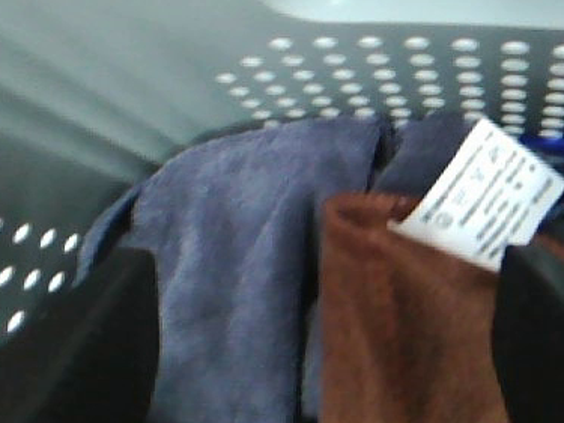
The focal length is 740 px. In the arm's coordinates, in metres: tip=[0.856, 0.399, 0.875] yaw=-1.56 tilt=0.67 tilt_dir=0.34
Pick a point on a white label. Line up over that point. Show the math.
White label: at (477, 194)
Going straight down, the gripper lands at: (364, 302)
Error right in the image: about 0.024 m
Error up in the image: about 0.025 m
Image right, in the arm's axes = (cos(yaw), sin(yaw)) = (cos(-1.56), sin(-1.56)) = (0.011, -1.000)
Image up, in the arm's axes = (-sin(yaw), cos(yaw)) = (1.000, 0.011)
Move = error right * image right + error up * image up = 0.024 * (0.011, -1.000) + 0.025 * (1.000, 0.011) = (0.025, -0.024) m
Target = tip + move = (0.856, 0.399) + (0.025, -0.024) = (0.881, 0.375) m
Distance to move = sqrt(0.025^2 + (-0.024)^2) = 0.035 m
Lined up already (within 0.02 m)? 0.035 >= 0.02, so no
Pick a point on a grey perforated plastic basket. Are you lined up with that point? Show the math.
Grey perforated plastic basket: at (72, 65)
Going straight down, the gripper lands at: (364, 302)
Error right in the image: about -0.061 m
Error up in the image: about 0.050 m
Image right, in the arm's axes = (cos(yaw), sin(yaw)) = (cos(-1.56), sin(-1.56)) = (0.011, -1.000)
Image up, in the arm's axes = (-sin(yaw), cos(yaw)) = (1.000, 0.011)
Move = error right * image right + error up * image up = -0.061 * (0.011, -1.000) + 0.050 * (1.000, 0.011) = (0.049, 0.062) m
Target = tip + move = (0.856, 0.399) + (0.049, 0.062) = (0.905, 0.461) m
Distance to move = sqrt(0.049^2 + 0.062^2) = 0.079 m
Lined up (within 0.02 m)? 0.079 >= 0.02, so no
